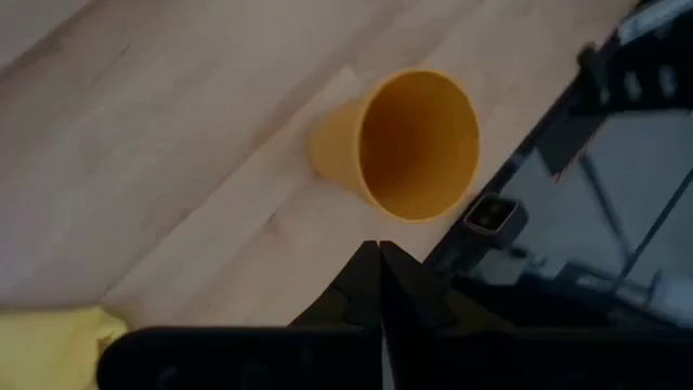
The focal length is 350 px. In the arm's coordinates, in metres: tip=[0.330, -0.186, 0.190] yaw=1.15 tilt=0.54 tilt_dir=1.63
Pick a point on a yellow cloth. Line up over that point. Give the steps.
Yellow cloth: at (54, 341)
Going straight down, the gripper lands at: (248, 200)
Error right in the image ≈ -0.127 m
Error up in the image ≈ -0.083 m
Image right, in the arm's axes = (cos(yaw), sin(yaw)) = (cos(1.15), sin(1.15)) = (0.408, 0.913)
Image up, in the arm's axes = (-sin(yaw), cos(yaw)) = (-0.913, 0.408)
Move = error right * image right + error up * image up = -0.127 * (0.408, 0.913) + (-0.083) * (-0.913, 0.408) = (0.024, -0.150) m
New position = tip + move = (0.330, -0.186) + (0.024, -0.150) = (0.354, -0.336) m
Length of the move = sqrt(0.024^2 + (-0.150)^2) = 0.152 m
Lined up to begin with (within 0.02 m)? 0.152 >= 0.02, so no
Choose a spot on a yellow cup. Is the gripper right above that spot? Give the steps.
Yellow cup: at (395, 141)
Going straight down, the gripper lands at: (248, 200)
Error right in the image ≈ 0.099 m
Error up in the image ≈ 0.045 m
Image right, in the arm's axes = (cos(yaw), sin(yaw)) = (cos(1.15), sin(1.15)) = (0.408, 0.913)
Image up, in the arm's axes = (-sin(yaw), cos(yaw)) = (-0.913, 0.408)
Move = error right * image right + error up * image up = 0.099 * (0.408, 0.913) + 0.045 * (-0.913, 0.408) = (-0.001, 0.109) m
New position = tip + move = (0.330, -0.186) + (-0.001, 0.109) = (0.329, -0.077) m
Length of the move = sqrt((-0.001)^2 + 0.109^2) = 0.109 m
Lined up (within 0.02 m)? 0.109 >= 0.02, so no
